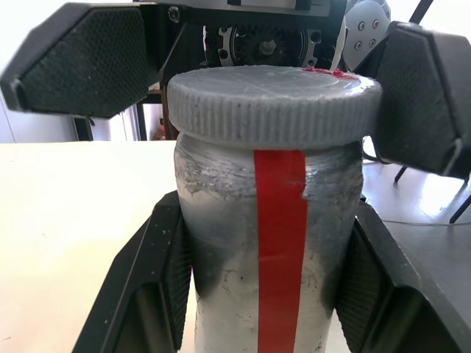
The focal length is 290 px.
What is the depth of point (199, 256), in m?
0.07
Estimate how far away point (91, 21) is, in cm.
6.0
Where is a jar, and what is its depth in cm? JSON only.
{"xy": [243, 294], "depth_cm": 6.9}
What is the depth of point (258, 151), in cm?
5.7
